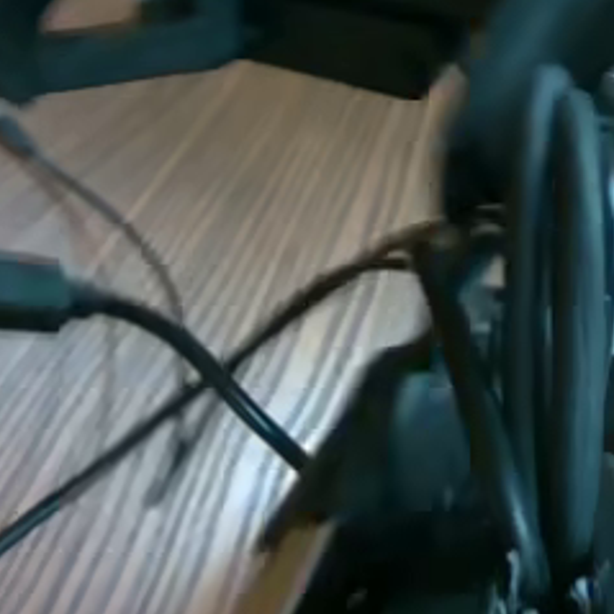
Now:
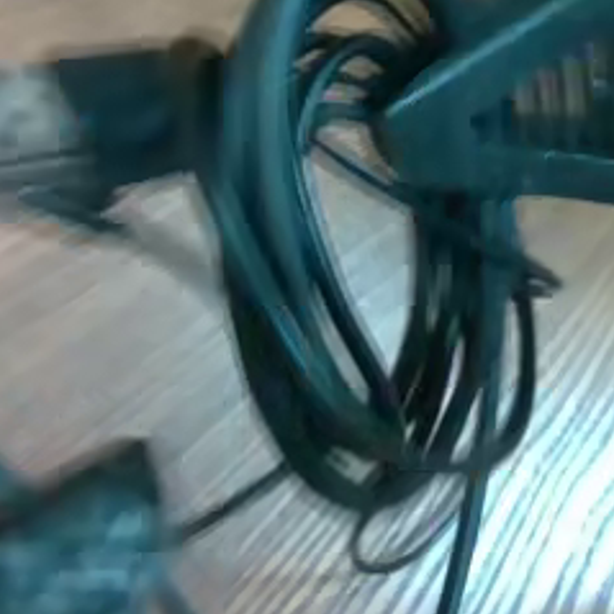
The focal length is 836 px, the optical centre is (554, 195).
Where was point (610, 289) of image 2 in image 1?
[260, 231]
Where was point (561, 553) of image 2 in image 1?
[242, 500]
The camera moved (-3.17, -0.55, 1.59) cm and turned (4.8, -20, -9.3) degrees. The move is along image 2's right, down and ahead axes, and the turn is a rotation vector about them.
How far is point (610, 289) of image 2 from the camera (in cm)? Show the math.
Same point in image 1: (260, 231)
Lens distortion: small
With the camera's turn undone = (260, 231) rotated by (-4.8, 20, 9.3) degrees = (554, 275)
Shift in x = 554 − 610 = -56 px
Pixels from centre = 554 − 554 = 0 px
Depth = (focal length × move right − pixels from centre × move ahead) ÷ shift = (836 × (-3.17) − 0 × 1.59) ÷ (-56) = (-2650.12 − 0) ÷ (-56) = -2650.12 ÷ (-56) = 47.3 cm
